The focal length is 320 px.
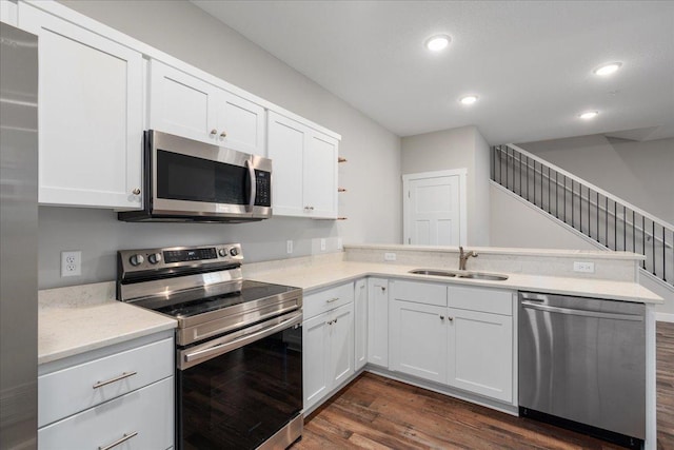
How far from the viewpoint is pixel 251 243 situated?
2523 mm

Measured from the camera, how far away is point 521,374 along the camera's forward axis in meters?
2.21

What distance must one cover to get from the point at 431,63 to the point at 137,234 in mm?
2762

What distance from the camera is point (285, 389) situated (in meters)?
1.88

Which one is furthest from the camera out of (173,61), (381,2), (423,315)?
(423,315)

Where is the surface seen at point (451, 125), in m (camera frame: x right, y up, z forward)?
(1.66, 1.44, 4.65)

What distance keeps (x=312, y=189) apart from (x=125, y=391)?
1.88 m

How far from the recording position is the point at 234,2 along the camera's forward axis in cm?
216

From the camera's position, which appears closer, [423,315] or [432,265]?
[423,315]

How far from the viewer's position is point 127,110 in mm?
1496

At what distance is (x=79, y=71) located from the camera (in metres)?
1.34

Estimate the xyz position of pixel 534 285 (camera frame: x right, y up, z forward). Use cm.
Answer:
(137, -42, 222)

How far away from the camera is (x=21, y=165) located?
2.91 feet

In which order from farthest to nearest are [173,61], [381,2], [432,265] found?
[432,265] > [381,2] > [173,61]

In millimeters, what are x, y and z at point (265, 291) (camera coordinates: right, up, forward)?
(-435, -406, 1960)

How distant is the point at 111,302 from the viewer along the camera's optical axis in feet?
5.34

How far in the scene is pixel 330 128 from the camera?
3527 millimetres

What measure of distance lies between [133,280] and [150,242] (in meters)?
0.25

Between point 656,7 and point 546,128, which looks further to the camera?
point 546,128

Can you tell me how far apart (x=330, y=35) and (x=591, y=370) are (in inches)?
116

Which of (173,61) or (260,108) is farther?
(260,108)

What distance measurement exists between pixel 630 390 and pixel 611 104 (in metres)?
3.49

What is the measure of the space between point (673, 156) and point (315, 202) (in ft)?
21.0
